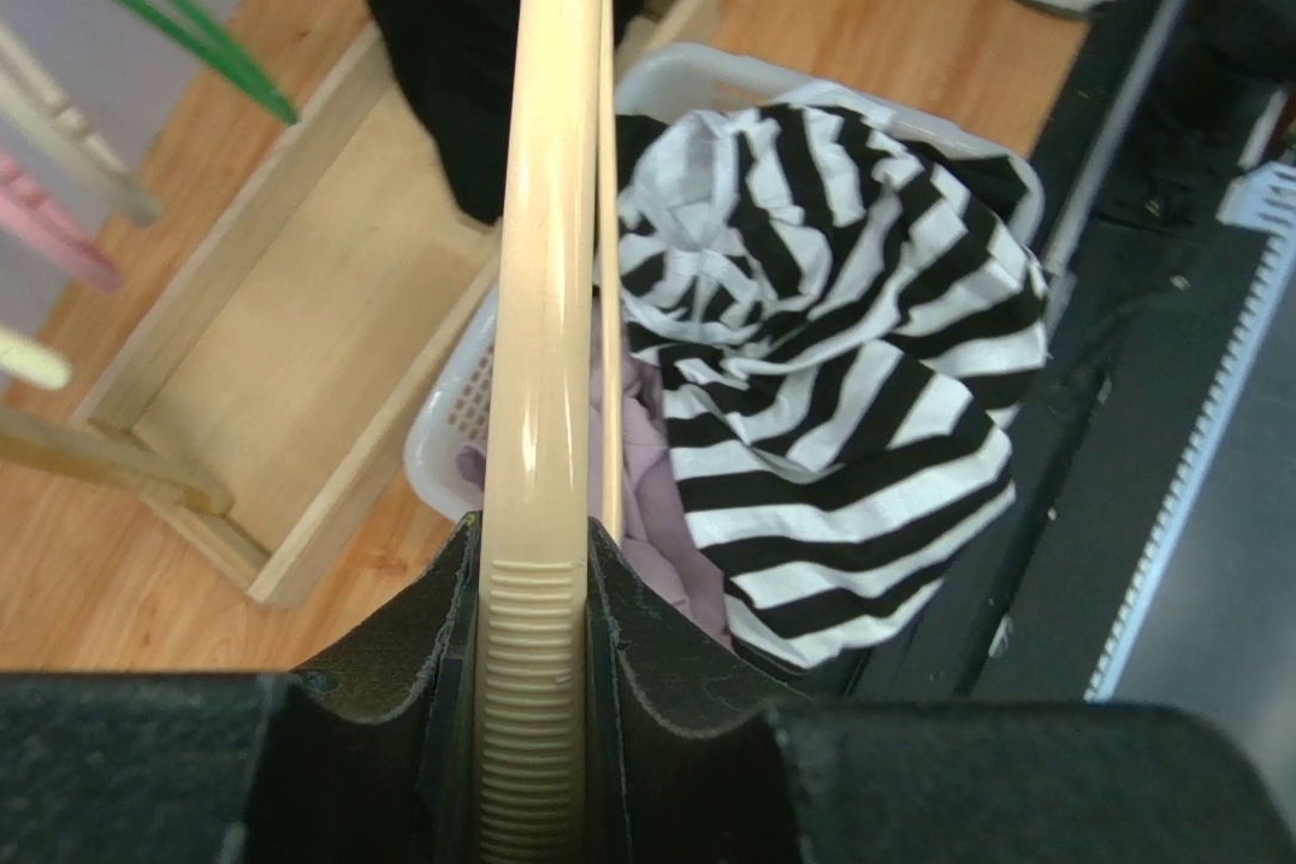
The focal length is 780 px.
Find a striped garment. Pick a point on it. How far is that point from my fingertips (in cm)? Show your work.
Where the fingertips would meet: pixel (534, 540), depth: about 14.9 cm
Striped garment: pixel (834, 286), depth: about 42.4 cm
Ahead = object depth - fingertip depth = 42.4 - 14.9 = 27.5 cm
Right of the fingertips: about 16.2 cm
Down from the fingertips: about -10.3 cm
Straight-line distance = sqrt(ahead^2 + right^2 + down^2) = sqrt(27.5^2 + 16.2^2 + (-10.3)^2) = 33.5 cm
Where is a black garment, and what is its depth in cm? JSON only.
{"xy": [449, 37], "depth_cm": 60.7}
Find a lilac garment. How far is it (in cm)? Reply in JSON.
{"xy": [674, 569], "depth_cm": 41.8}
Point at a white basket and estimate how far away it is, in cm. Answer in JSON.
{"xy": [690, 76], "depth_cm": 50.9}
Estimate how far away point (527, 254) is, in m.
0.109
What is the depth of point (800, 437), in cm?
39.7
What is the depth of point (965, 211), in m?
0.392
